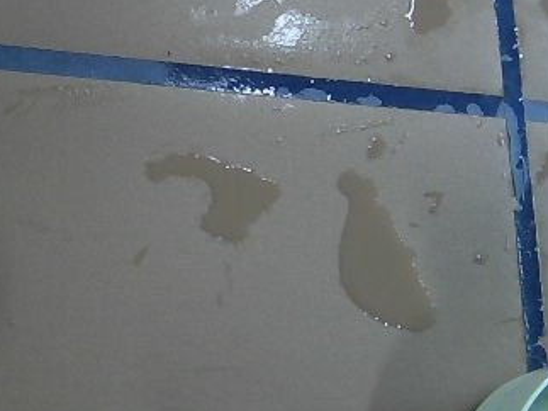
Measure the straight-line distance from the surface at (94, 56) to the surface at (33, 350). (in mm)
110
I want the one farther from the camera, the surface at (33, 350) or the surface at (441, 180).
surface at (441, 180)
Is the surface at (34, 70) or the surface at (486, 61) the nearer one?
surface at (34, 70)
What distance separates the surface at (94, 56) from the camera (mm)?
292
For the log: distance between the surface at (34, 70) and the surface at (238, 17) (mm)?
86
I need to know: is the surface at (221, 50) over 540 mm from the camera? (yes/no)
No
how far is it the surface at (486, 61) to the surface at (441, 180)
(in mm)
61
